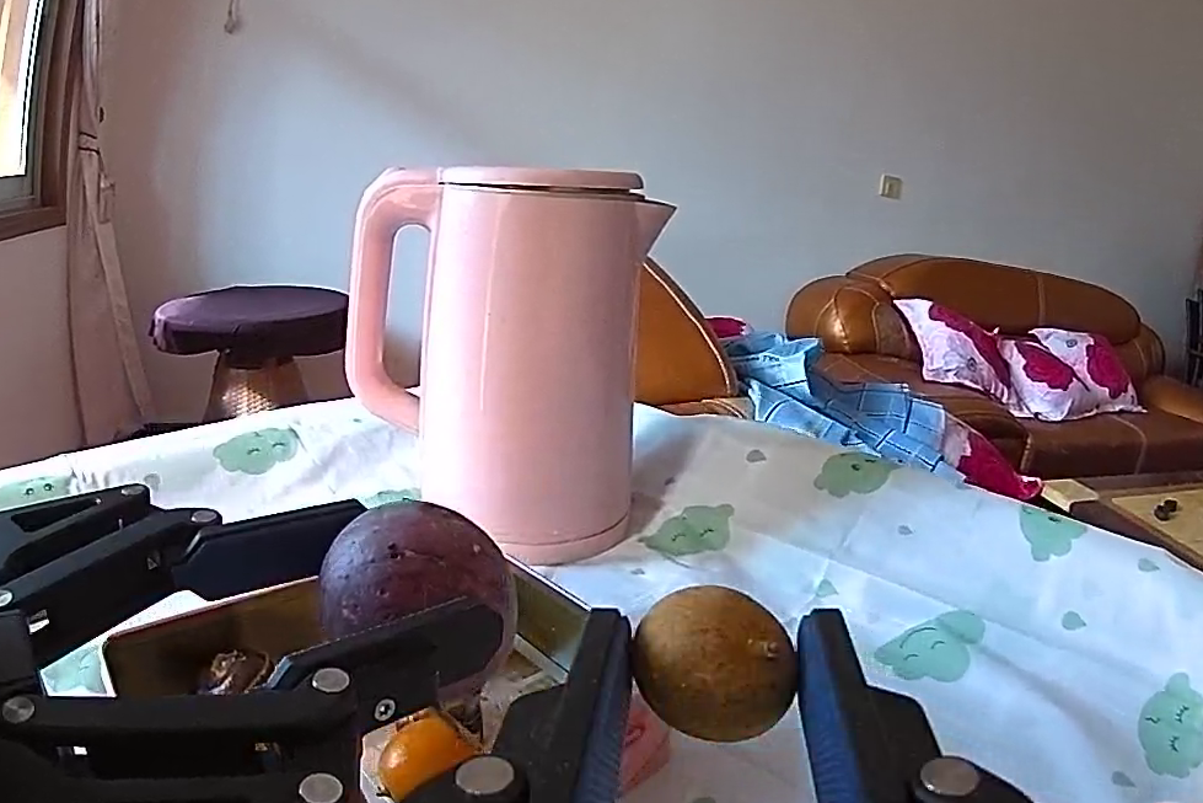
<question>Measuring horizontal pixel position from the image's left edge, is the orange seen at (x=429, y=747) farther from that edge than the brownish-yellow round fruit seen at (x=709, y=652)?</question>
<answer>no</answer>
<question>For someone opposite the camera, to bring the orange seen at (x=429, y=747) closer to the brownish-yellow round fruit seen at (x=709, y=652), should I say move it to your left or right?</question>
<answer>left</answer>
